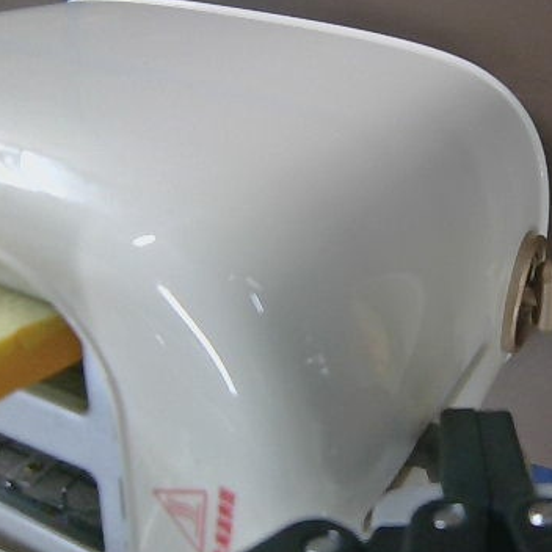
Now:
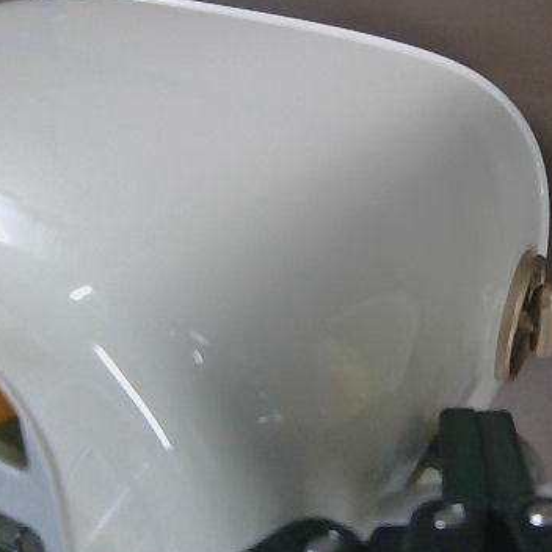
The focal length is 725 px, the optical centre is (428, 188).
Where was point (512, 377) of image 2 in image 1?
[516, 348]
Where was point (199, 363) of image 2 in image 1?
[257, 306]
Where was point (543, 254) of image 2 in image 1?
[544, 235]
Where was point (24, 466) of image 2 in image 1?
[85, 410]
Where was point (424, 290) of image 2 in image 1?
[440, 262]
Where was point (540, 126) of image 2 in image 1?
[540, 121]
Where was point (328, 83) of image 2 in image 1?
[349, 78]
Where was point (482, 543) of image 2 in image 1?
on the gripper
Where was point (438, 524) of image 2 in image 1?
on the gripper
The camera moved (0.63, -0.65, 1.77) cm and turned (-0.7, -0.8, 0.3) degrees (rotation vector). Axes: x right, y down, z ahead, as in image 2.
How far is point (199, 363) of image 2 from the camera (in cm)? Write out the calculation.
Match in image 1: (257, 306)
Lens distortion: small
Without the rotation = (257, 306) rotated by (0.7, 0.8, -0.3) degrees = (269, 297)
Shift in x = 269 - 199 = 70 px
Pixels from centre = 269 - 428 = -159 px
Depth = (focal length * move right - pixels from centre * move ahead) / shift = (725 * 0.63 - (-159) * 1.77) / 70 = (456.75 - (-281.43)) / 70 = 738.18 / 70 = 10.5 cm
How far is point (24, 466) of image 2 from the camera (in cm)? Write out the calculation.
Match in image 1: (85, 410)
Lens distortion: small
Without the rotation = (85, 410) rotated by (0.7, 0.8, -0.3) degrees = (100, 401)
Shift in x = 100 - 24 = 76 px
Pixels from centre = 100 - 428 = -328 px
Depth = (focal length * move right - pixels from centre * move ahead) / shift = (725 * 0.63 - (-328) * 1.77) / 76 = (456.75 - (-580.56)) / 76 = 1037.31 / 76 = 13.6 cm
